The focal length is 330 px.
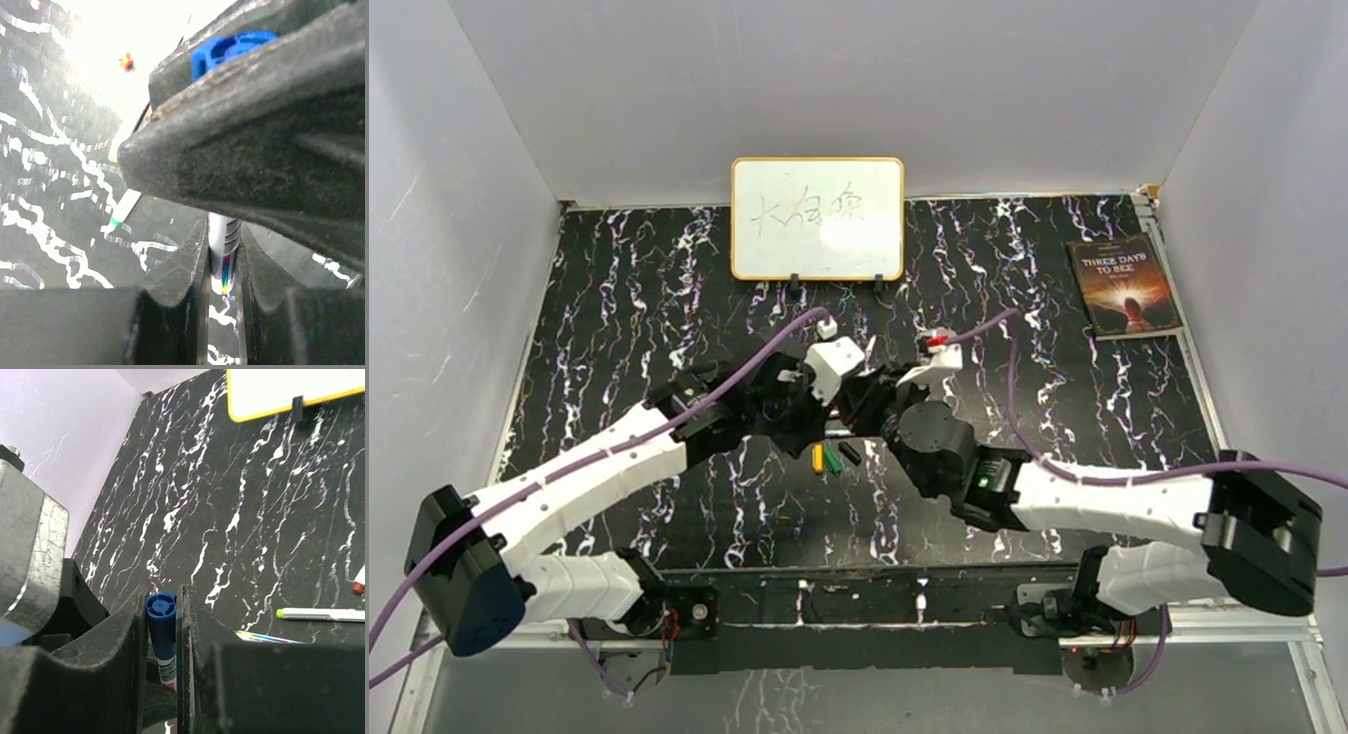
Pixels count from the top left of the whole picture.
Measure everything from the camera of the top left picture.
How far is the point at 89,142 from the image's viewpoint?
0.932 feet

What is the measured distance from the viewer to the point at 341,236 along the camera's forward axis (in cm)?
5.8

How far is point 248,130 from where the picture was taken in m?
0.04

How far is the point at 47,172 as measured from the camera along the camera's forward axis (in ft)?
0.95

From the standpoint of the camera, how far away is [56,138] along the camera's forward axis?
287 mm

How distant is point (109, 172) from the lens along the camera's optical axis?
285mm

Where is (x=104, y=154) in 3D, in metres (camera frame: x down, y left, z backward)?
(-0.024, 0.064, -0.284)

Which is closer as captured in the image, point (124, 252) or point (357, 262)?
point (357, 262)

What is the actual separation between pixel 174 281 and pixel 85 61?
245 mm

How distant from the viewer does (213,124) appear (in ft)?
0.15

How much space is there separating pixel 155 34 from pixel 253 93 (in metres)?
0.25

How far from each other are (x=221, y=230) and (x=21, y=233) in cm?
24.4

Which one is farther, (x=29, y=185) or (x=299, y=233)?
(x=29, y=185)

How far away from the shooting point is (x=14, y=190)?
29.5cm

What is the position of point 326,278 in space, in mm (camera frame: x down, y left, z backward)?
(85, -127, -276)

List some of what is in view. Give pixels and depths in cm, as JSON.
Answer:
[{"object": "whitish pen", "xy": [224, 241], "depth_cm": 11.0}, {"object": "blue cap", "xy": [228, 47], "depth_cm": 5.2}]

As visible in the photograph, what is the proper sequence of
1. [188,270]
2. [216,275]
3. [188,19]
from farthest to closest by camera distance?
[188,19], [216,275], [188,270]
